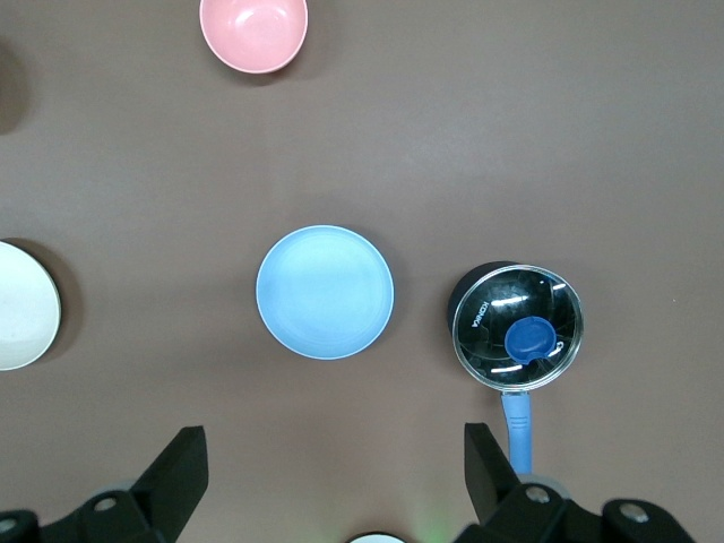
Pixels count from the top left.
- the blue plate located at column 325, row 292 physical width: 0.200 m
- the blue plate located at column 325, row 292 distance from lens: 0.652 m
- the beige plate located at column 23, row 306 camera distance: 0.632 m
